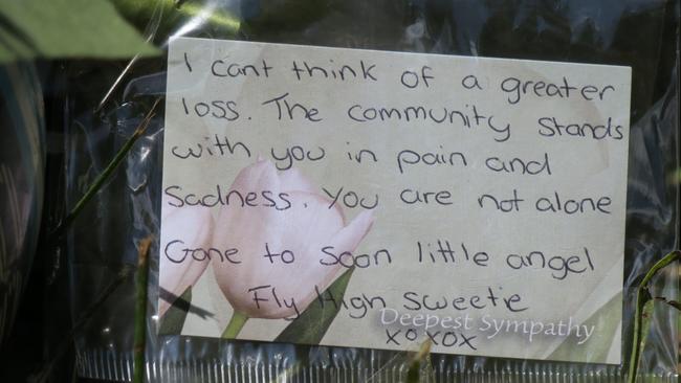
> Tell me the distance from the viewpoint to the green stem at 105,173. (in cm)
Approx. 24.5 centimetres.
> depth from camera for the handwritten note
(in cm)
Approx. 26.1 centimetres.
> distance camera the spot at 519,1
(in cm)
Approx. 26.3 centimetres.
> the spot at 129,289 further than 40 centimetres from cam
No.
